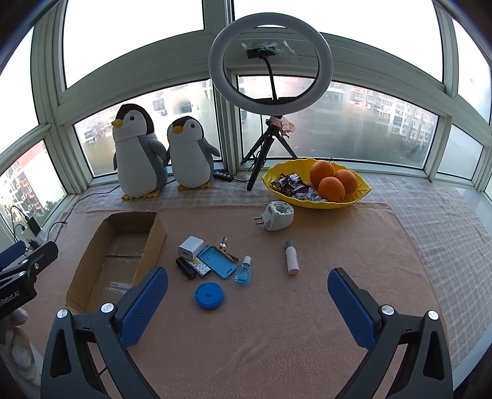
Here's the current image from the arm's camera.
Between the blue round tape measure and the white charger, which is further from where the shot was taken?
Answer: white charger
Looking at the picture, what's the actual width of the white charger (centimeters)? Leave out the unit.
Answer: 5
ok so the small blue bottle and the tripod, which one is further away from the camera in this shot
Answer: tripod
